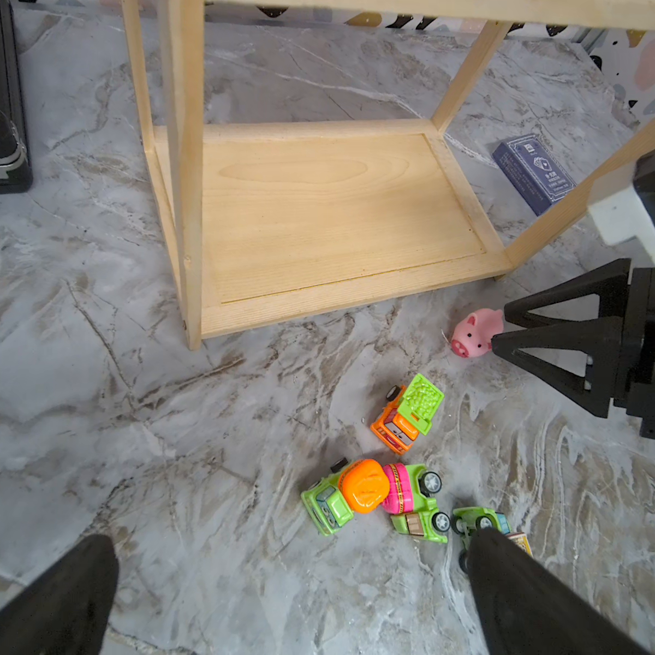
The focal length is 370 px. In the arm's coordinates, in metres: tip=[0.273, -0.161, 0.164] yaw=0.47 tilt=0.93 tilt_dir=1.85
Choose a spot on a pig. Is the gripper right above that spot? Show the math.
Pig: at (484, 323)
Going straight down, the gripper lands at: (232, 535)
Offset right in the image ≈ 0.195 m
Offset up in the image ≈ 0.146 m
Image right, in the arm's axes = (cos(yaw), sin(yaw)) = (cos(0.47), sin(0.47)) = (0.892, 0.453)
Image up, in the arm's axes = (-sin(yaw), cos(yaw)) = (-0.453, 0.892)
Move = offset right × image right + offset up × image up = 0.195 × (0.892, 0.453) + 0.146 × (-0.453, 0.892) = (0.108, 0.219) m
New position = tip + move = (0.273, -0.161) + (0.108, 0.219) = (0.381, 0.058) m
Length of the move = √(0.108² + 0.219²) = 0.244 m
Lined up (within 0.02 m)? 0.244 ≥ 0.02, so no
